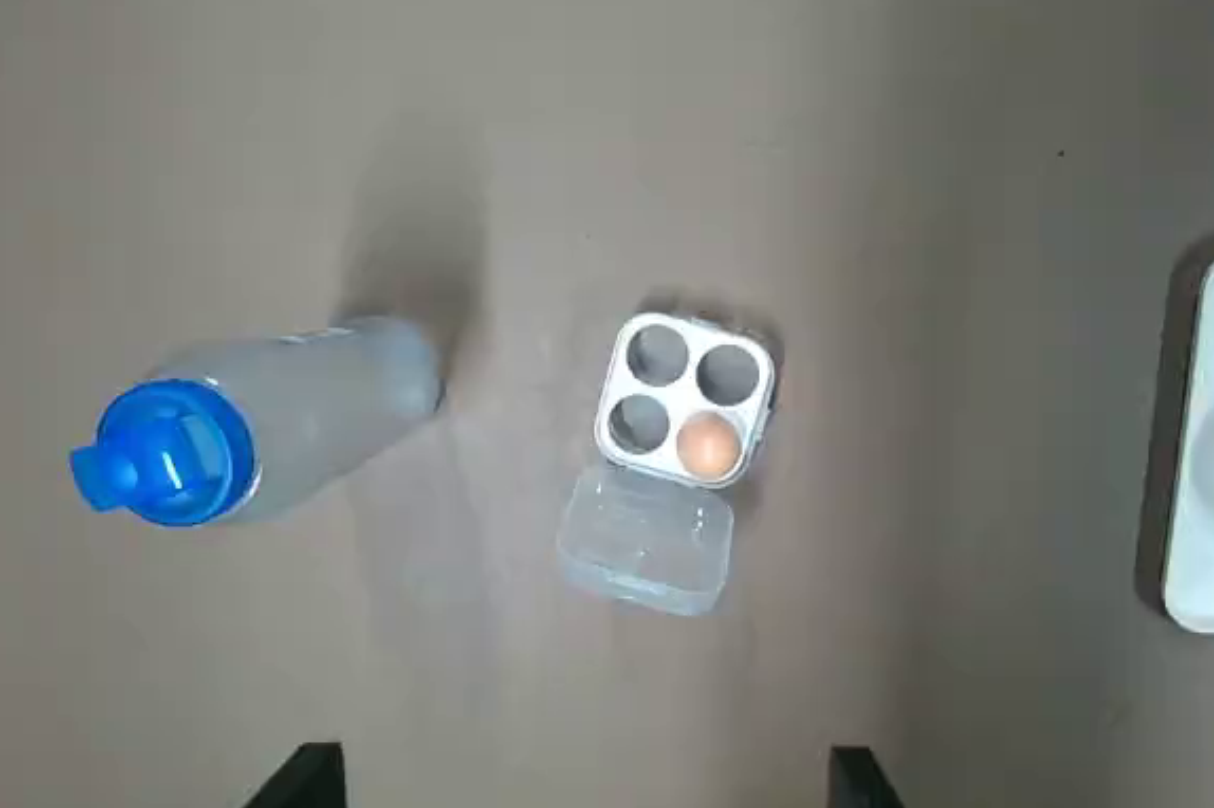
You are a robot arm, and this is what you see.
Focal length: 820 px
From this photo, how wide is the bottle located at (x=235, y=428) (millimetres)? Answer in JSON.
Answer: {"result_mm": 86}
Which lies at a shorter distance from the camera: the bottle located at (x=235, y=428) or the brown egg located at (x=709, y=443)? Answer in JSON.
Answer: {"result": "bottle"}
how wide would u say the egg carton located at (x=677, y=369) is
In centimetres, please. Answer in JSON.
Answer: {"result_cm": 10.7}
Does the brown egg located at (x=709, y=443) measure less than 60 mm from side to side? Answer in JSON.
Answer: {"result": true}
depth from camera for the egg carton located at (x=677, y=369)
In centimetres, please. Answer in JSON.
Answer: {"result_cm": 53.8}
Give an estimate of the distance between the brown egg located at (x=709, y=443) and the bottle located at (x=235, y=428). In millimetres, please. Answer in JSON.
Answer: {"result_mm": 275}
